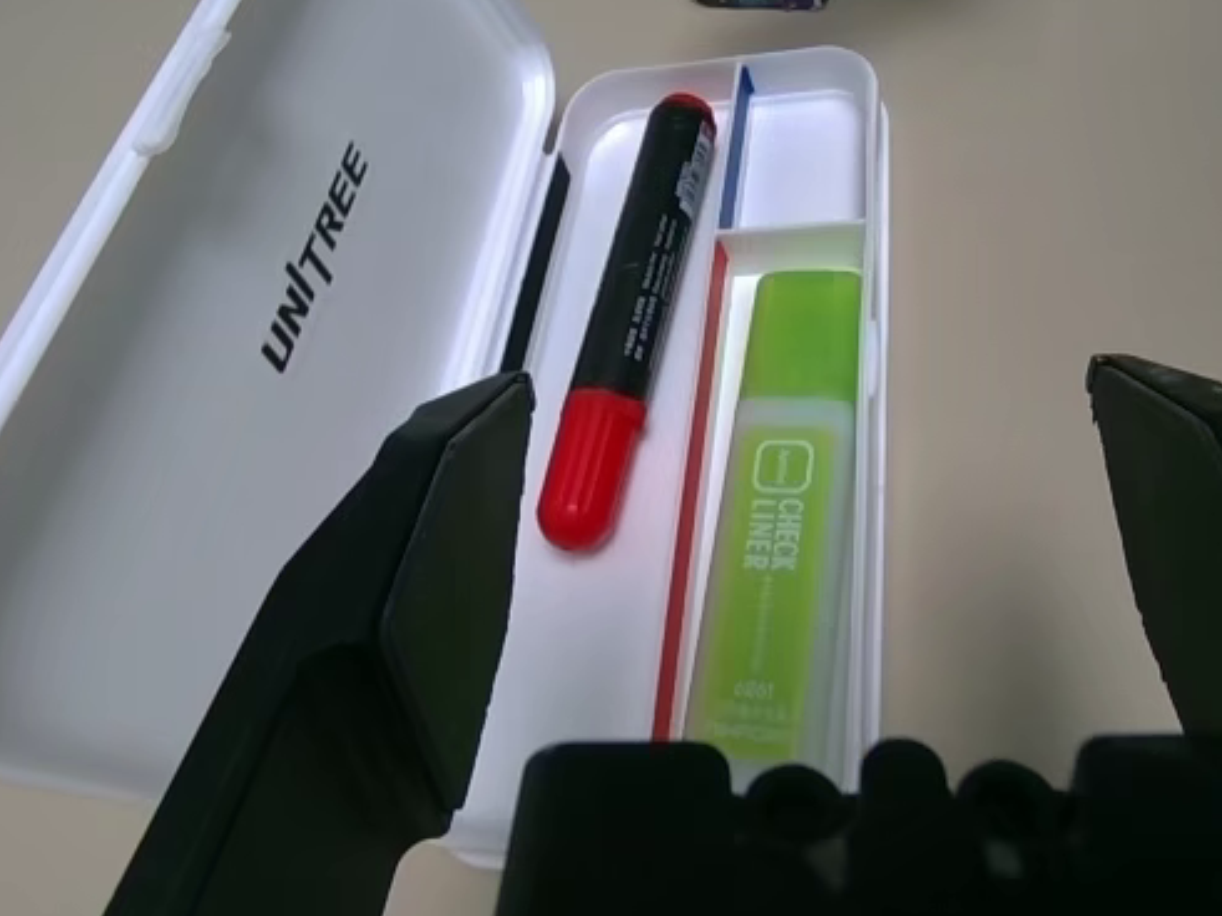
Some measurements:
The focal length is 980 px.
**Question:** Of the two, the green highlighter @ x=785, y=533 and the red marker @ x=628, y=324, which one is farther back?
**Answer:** The red marker.

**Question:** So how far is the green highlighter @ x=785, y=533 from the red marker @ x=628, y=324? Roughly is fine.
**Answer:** 6 centimetres.

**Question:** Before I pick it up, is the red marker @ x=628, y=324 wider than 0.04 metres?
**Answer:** No.

